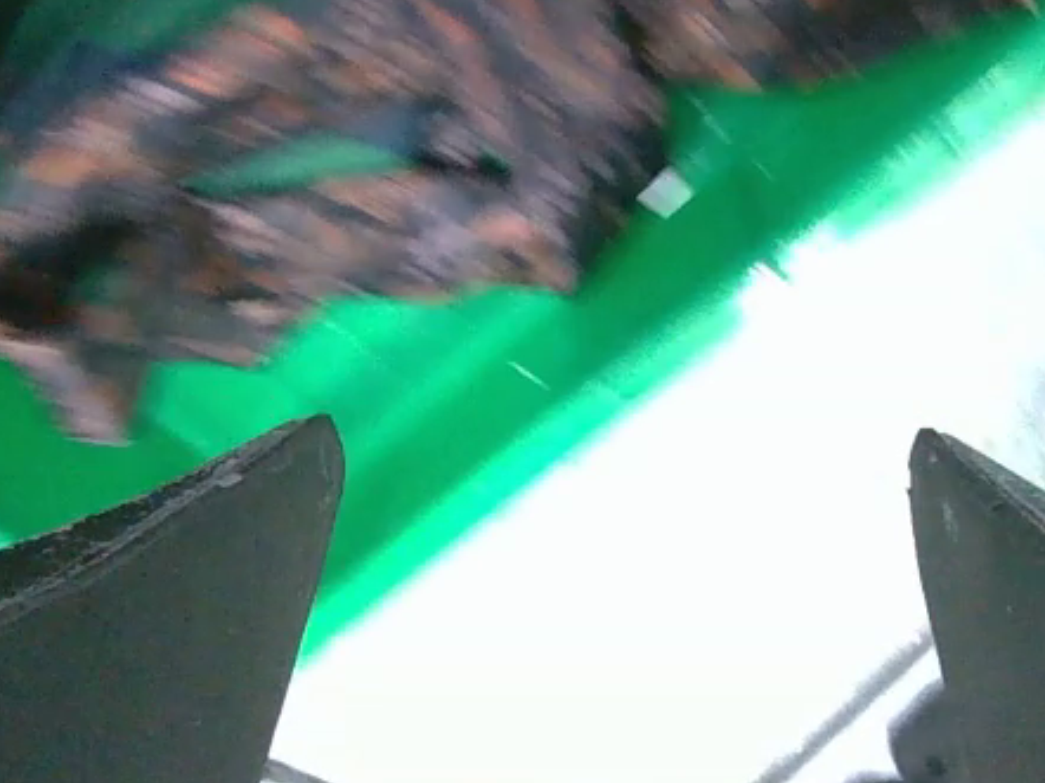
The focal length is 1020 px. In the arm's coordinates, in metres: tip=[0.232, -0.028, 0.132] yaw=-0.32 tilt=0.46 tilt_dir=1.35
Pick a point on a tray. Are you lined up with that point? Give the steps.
Tray: pixel (445, 396)
Going straight down, the gripper lands at: (662, 222)
Error right in the picture ~ -0.060 m
Error up in the picture ~ -0.057 m
Picture right, in the arm's axes = (cos(yaw), sin(yaw)) = (cos(-0.32), sin(-0.32)) = (0.949, -0.315)
Picture up, in the arm's axes = (-sin(yaw), cos(yaw)) = (0.315, 0.949)
Move = error right * picture right + error up * picture up = -0.060 * (0.949, -0.315) + (-0.057) * (0.315, 0.949) = (-0.075, -0.035) m
New position = tip + move = (0.232, -0.028) + (-0.075, -0.035) = (0.157, -0.063) m
Distance to move = sqrt((-0.075)**2 + (-0.035)**2) = 0.083 m
Lined up (within 0.02 m)? 0.083 >= 0.02, so no
